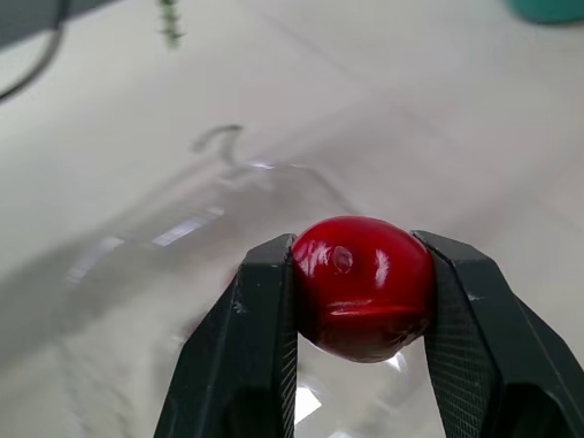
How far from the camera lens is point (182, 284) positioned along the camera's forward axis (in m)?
0.309

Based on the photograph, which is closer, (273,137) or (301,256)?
(301,256)

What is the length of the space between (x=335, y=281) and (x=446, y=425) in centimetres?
3.2

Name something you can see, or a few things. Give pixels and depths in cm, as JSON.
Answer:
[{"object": "glossy red cherry", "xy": [360, 297], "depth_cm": 7.9}]

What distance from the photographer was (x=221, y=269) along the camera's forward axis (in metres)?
0.307

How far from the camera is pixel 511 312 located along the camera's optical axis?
65 mm

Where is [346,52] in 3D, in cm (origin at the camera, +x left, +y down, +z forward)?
(-5.5, -16.9, 44.7)

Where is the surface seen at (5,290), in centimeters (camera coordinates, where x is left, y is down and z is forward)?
(21.6, 5.4, 34.7)

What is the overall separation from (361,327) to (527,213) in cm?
23.9

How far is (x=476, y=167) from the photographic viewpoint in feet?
1.014

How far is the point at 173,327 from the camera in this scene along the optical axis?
0.955 feet

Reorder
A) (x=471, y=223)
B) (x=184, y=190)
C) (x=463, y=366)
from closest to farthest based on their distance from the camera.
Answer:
1. (x=463, y=366)
2. (x=471, y=223)
3. (x=184, y=190)

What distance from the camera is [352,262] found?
0.082 metres

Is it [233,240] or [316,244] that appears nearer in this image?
[316,244]

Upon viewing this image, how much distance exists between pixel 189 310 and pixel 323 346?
0.226 meters

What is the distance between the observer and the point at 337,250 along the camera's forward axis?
8.4 centimetres

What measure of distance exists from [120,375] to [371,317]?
24.4 centimetres

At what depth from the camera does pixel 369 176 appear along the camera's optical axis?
1.077 ft
